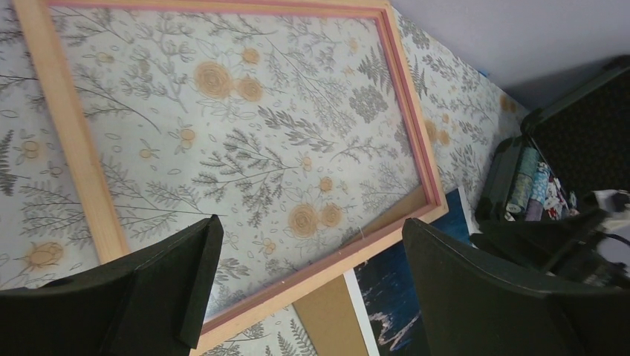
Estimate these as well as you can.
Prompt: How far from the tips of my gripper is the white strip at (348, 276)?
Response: 0.269 m

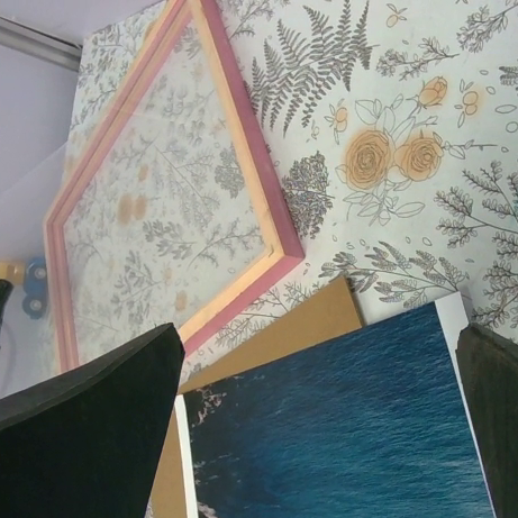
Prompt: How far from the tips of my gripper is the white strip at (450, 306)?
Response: 0.130 m

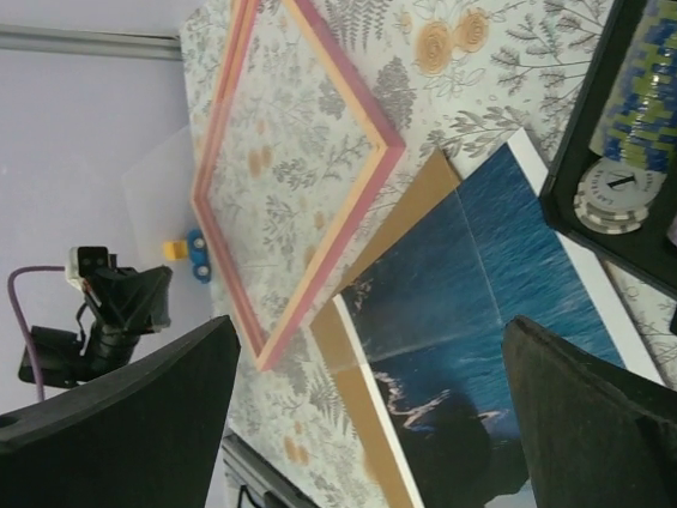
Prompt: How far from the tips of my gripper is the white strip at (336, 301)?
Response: 0.419 m

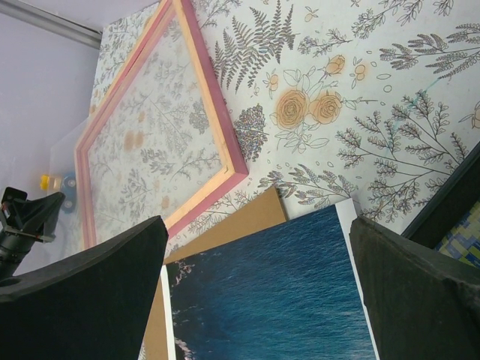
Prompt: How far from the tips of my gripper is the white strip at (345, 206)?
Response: 0.129 m

